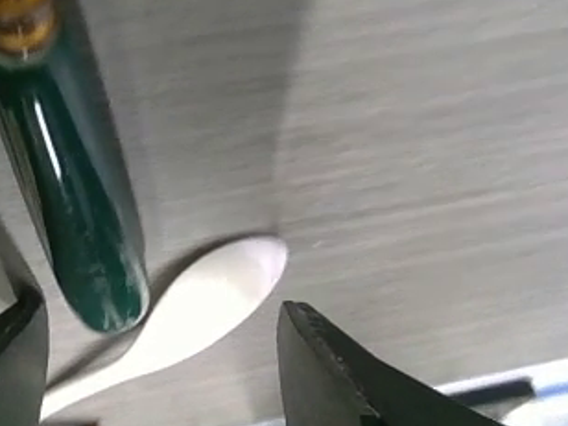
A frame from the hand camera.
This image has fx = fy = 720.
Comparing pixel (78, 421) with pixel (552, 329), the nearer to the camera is pixel (78, 421).
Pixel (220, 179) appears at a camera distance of 118 mm.
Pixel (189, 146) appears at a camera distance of 106 mm.
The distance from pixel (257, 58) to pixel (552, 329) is 227 mm.
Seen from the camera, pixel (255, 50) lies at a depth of 92 mm.
